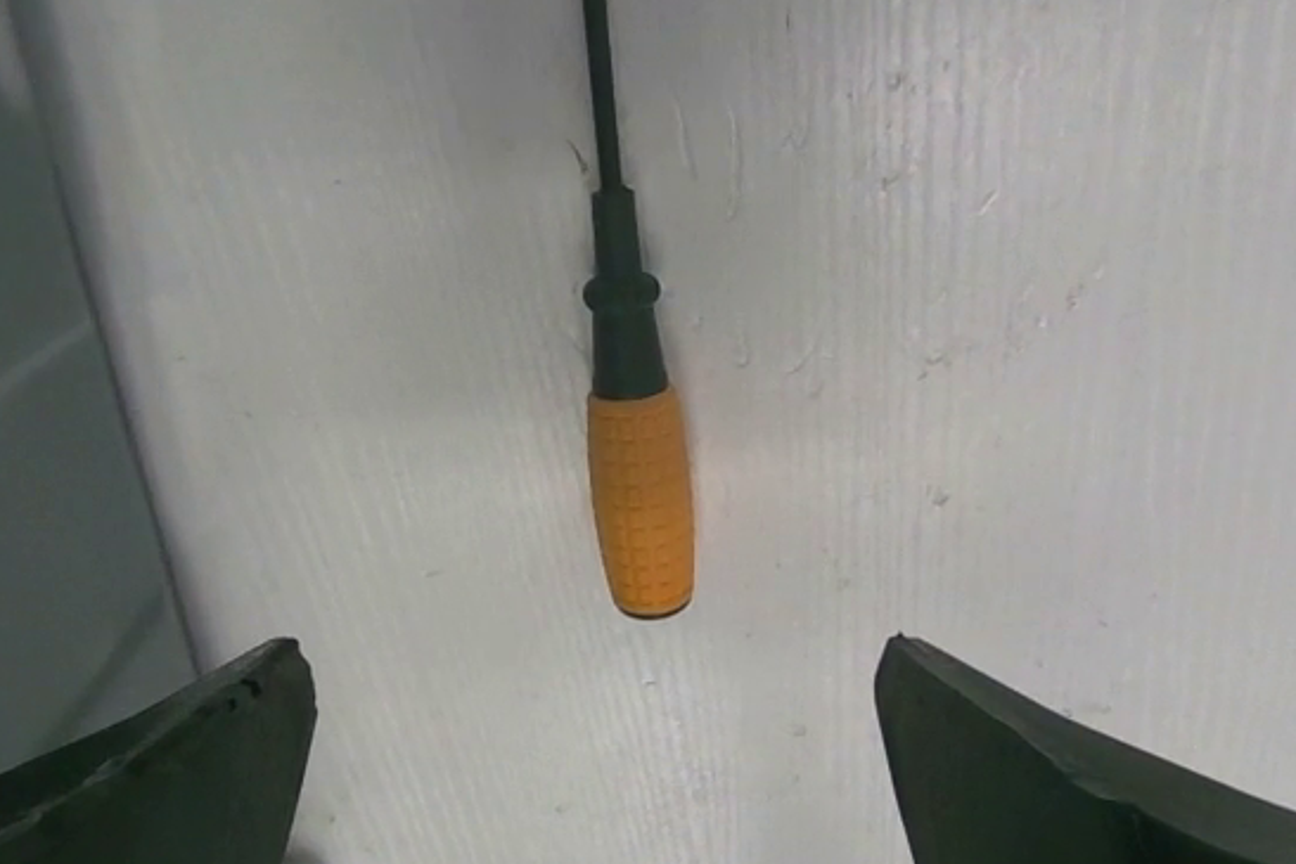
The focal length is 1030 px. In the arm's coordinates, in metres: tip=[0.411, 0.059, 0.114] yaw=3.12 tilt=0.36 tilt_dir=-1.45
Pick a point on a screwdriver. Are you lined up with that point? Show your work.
Screwdriver: pixel (640, 498)
Going straight down, the gripper lands at: (620, 426)
Offset right in the picture ~ 0.004 m
Offset up in the picture ~ -0.016 m
Picture right, in the arm's axes = (cos(yaw), sin(yaw)) = (cos(3.12), sin(3.12)) = (-1.000, 0.022)
Picture up, in the arm's axes = (-sin(yaw), cos(yaw)) = (-0.022, -1.000)
Move = offset right * picture right + offset up * picture up = 0.004 * (-1.000, 0.022) + (-0.016) * (-0.022, -1.000) = (-0.004, 0.016) m
New position = tip + move = (0.411, 0.059) + (-0.004, 0.016) = (0.407, 0.075) m
Distance to move = sqrt((-0.004)**2 + 0.016**2) = 0.016 m
Lined up (within 0.02 m)? 0.016 < 0.02, so yes
